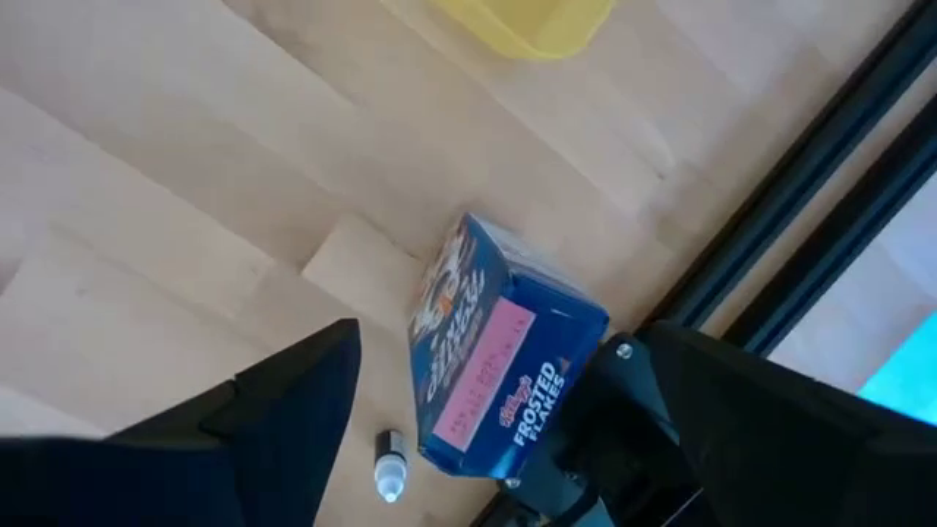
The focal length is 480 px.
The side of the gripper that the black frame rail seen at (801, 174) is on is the right.
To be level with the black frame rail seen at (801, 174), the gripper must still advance 18 cm.
